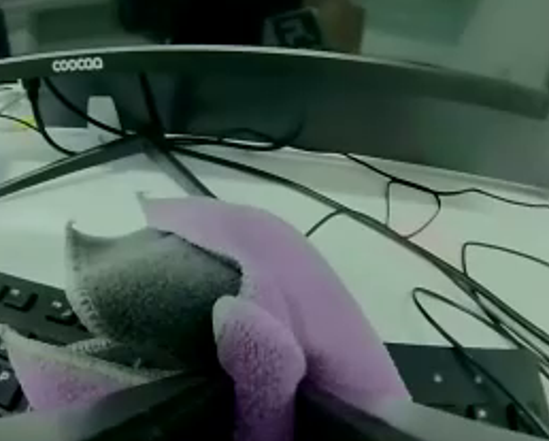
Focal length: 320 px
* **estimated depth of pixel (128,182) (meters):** 0.285
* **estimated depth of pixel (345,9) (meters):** 0.165
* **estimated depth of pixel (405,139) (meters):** 0.315
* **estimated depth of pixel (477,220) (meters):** 0.269
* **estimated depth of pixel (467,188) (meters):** 0.315
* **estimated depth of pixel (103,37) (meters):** 0.185
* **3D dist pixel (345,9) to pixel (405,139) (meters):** 0.181
